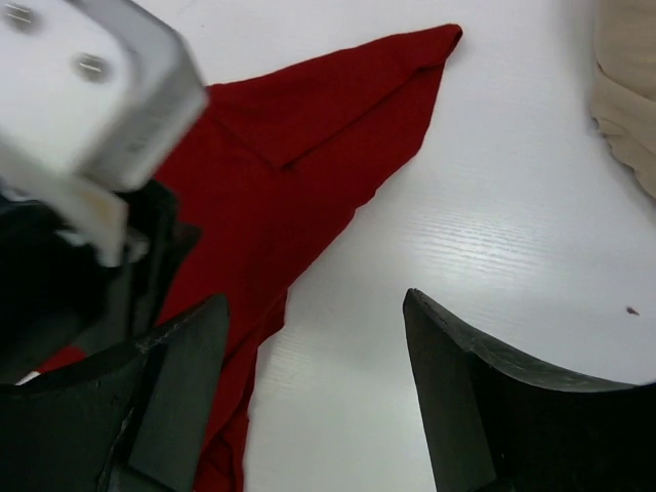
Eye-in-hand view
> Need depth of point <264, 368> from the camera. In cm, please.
Approx. 33.8 centimetres
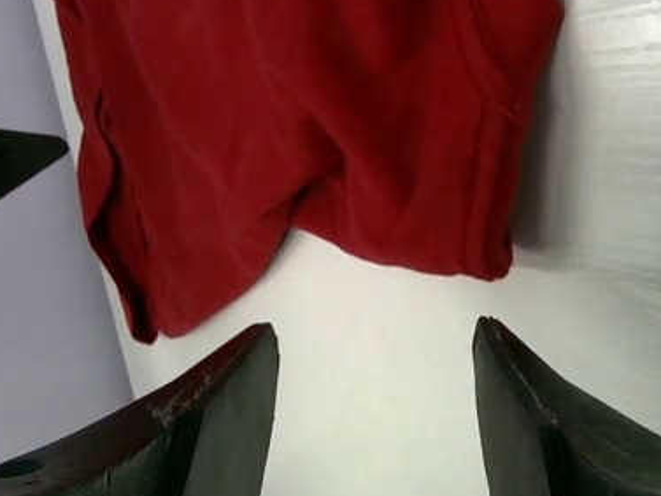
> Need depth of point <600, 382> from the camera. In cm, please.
Approx. 17.0 centimetres
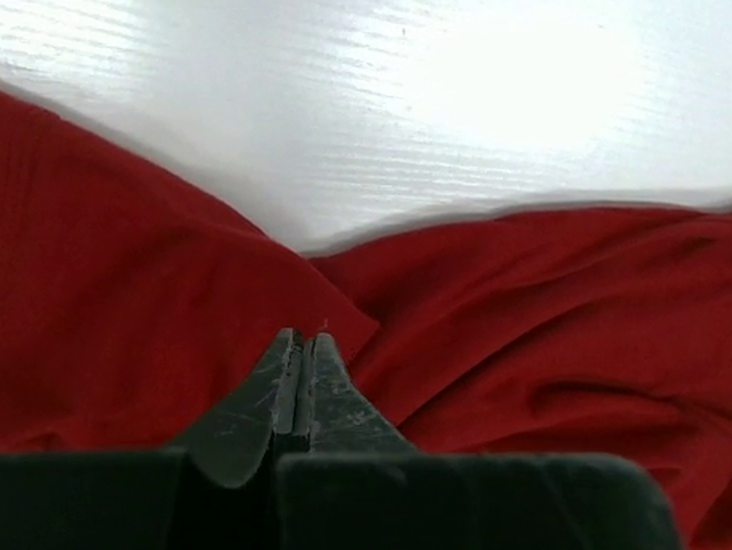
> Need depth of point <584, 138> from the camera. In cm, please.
Approx. 23.6 centimetres
